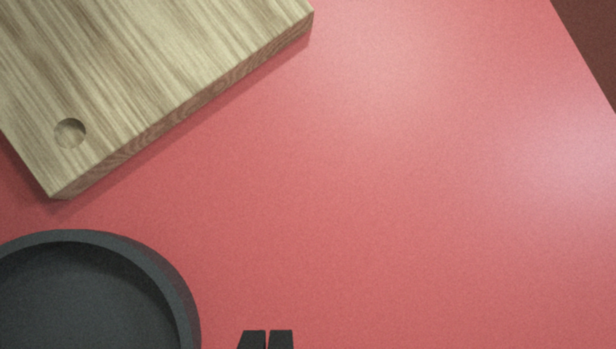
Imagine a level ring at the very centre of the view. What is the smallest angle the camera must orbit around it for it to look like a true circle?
7 degrees

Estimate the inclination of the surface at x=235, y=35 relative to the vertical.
90 degrees

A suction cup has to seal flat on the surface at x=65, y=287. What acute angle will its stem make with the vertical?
0 degrees

